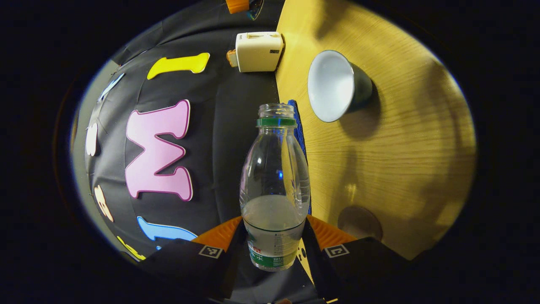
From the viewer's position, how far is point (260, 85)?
475 mm

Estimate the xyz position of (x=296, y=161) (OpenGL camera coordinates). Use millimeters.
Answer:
(16, -5, -91)

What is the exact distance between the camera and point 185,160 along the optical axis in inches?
14.08

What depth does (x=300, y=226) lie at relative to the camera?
0.10 metres

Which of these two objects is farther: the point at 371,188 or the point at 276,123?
the point at 371,188

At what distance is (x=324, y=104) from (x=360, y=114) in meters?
0.05

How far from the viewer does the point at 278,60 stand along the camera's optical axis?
0.39m

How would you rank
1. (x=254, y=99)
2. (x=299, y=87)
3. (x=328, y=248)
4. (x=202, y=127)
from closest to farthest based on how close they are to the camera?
(x=328, y=248)
(x=299, y=87)
(x=202, y=127)
(x=254, y=99)

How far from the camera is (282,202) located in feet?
0.29

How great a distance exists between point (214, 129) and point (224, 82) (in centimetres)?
22.5

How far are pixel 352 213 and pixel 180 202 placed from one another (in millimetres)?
449

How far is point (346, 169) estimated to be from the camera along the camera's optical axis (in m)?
0.17

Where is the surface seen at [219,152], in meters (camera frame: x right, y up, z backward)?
(-0.165, 0.007, -0.399)

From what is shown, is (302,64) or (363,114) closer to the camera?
(363,114)

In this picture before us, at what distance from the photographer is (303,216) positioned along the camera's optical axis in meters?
0.10

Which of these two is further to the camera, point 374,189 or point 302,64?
point 302,64

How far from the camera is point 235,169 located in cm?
40.9

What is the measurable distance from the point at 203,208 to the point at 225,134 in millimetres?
278

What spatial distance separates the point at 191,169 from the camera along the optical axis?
1.186ft

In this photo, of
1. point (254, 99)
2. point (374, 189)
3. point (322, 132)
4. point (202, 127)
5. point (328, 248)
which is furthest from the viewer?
point (254, 99)

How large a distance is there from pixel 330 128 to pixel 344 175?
0.09 meters

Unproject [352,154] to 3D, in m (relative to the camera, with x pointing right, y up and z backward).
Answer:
(0.099, 0.001, -0.151)

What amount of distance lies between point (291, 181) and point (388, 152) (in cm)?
9.9
